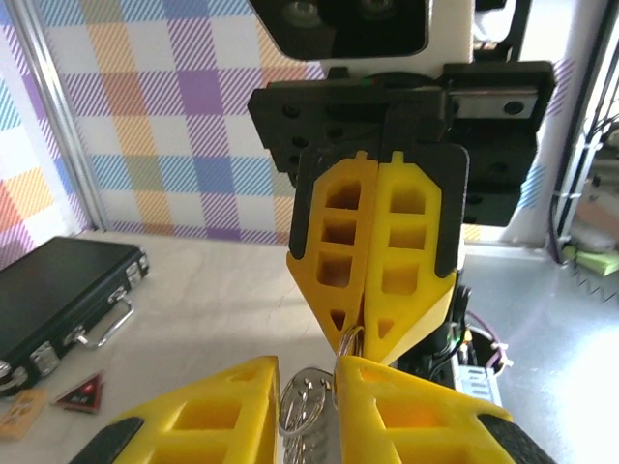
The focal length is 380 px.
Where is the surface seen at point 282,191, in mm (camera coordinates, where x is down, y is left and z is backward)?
(-90, 46, -828)

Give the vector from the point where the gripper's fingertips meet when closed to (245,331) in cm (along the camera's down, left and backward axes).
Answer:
(11.4, 9.1, -48.6)

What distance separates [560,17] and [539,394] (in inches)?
21.45

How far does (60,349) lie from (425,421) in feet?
1.963

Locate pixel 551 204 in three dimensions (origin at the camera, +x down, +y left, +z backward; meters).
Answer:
(-0.053, -0.451, -0.685)

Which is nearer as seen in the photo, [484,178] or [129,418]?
[129,418]

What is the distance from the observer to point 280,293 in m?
0.658

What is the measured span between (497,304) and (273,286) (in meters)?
0.371

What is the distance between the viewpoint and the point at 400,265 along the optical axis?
4.32 inches

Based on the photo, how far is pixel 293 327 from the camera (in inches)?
22.94

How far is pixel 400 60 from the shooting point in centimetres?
13.0

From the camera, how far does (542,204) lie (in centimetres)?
70.6

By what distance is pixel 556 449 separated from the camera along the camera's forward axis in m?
0.400

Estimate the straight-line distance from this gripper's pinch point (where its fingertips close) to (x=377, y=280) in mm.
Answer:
35

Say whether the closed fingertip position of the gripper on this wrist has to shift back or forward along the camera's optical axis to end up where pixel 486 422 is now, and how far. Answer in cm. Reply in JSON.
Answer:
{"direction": "back", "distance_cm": 3.1}

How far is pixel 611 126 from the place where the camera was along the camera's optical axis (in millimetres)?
599

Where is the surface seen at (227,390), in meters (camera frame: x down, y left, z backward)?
(0.030, 0.015, -0.074)

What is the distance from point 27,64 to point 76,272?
47.6cm

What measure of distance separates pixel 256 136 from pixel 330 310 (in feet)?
2.333

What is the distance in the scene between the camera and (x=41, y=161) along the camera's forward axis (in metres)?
0.816

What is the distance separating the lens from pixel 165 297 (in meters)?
0.660

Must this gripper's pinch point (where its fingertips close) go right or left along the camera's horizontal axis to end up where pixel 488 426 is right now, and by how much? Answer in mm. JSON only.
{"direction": "right", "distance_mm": 29}

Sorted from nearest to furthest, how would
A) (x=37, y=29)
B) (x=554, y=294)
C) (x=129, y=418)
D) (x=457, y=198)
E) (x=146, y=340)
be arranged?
1. (x=129, y=418)
2. (x=457, y=198)
3. (x=146, y=340)
4. (x=554, y=294)
5. (x=37, y=29)

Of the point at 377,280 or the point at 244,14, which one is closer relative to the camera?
the point at 377,280

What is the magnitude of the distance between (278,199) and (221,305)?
0.295 metres

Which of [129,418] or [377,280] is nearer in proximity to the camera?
[129,418]

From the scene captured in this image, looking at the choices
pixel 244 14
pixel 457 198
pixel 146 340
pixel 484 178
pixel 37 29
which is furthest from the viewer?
pixel 37 29
